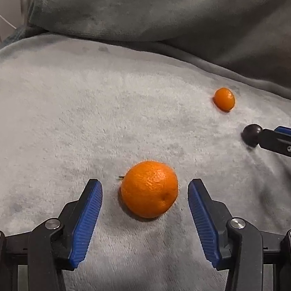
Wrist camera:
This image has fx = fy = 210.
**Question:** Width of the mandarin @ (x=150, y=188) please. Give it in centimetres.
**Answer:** 3.6 centimetres

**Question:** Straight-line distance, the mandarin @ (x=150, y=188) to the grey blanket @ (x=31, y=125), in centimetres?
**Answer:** 11.1 centimetres

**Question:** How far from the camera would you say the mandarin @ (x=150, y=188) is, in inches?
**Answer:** 4.7 inches

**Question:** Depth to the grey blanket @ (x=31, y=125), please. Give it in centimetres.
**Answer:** 15.4 centimetres

